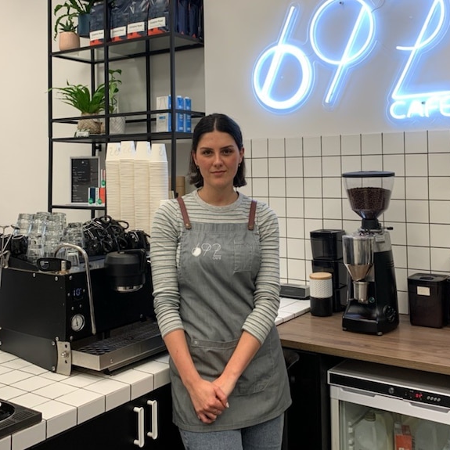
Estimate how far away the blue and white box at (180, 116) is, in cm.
317.3
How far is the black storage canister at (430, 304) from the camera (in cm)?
232.6
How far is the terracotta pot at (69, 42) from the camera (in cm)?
348.8
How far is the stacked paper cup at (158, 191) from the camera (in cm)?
241.8
